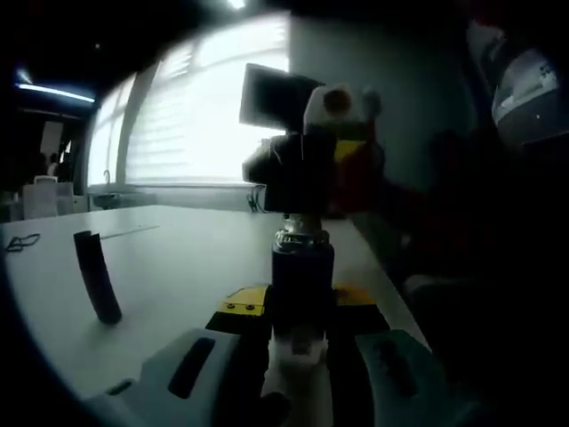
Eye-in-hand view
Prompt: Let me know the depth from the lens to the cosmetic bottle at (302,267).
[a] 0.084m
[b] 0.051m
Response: a

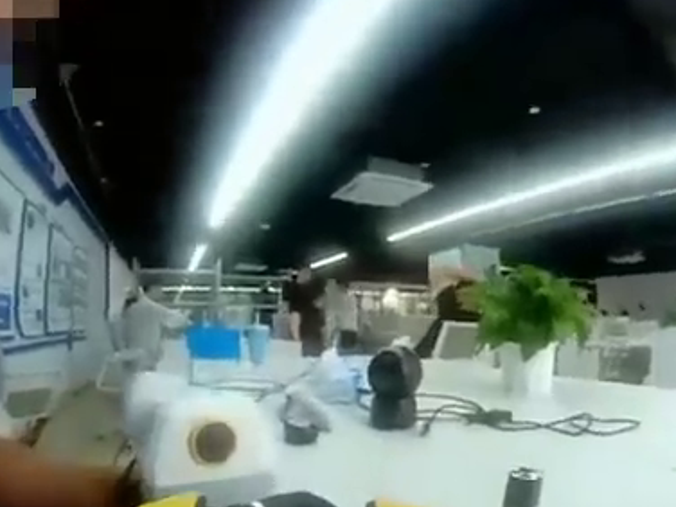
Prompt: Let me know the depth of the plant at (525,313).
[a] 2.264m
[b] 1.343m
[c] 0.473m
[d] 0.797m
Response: d

